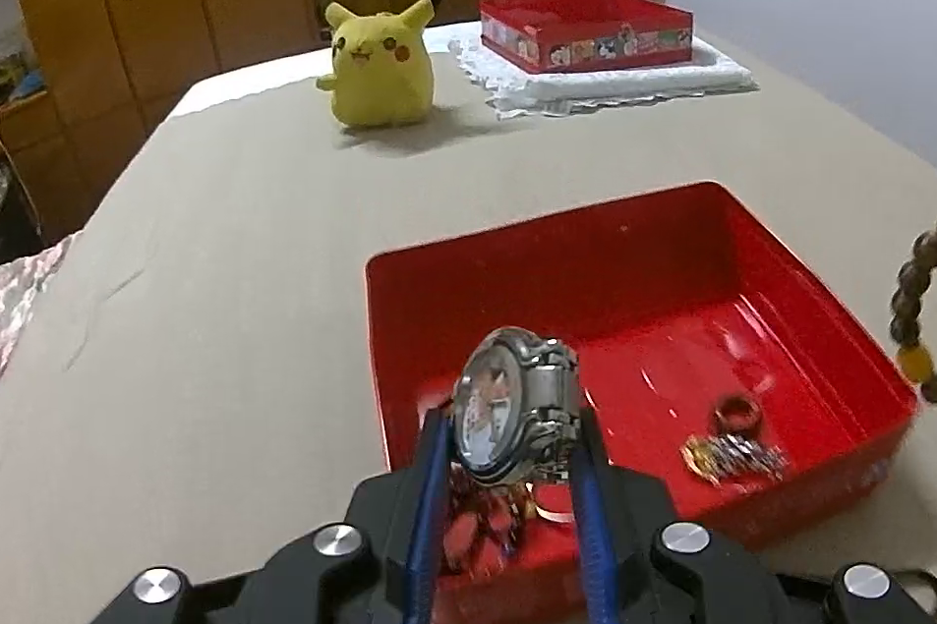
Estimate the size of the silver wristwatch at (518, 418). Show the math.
Actual size ≈ 2.9 cm
Edge pixels: (518, 328), (518, 482)
Apparent size = 482 - 328 = 154 px
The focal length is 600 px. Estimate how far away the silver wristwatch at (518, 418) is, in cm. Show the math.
Depth = focal length × actual size / apparent size = 600 × 2.9 / 154 = 11.3 cm
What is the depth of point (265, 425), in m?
0.35
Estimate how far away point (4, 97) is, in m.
1.85
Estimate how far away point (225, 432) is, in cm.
35.0
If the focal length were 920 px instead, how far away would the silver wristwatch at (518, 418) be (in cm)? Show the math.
Depth = focal length × actual size / apparent size = 920 × 2.9 / 154 = 17.3 cm
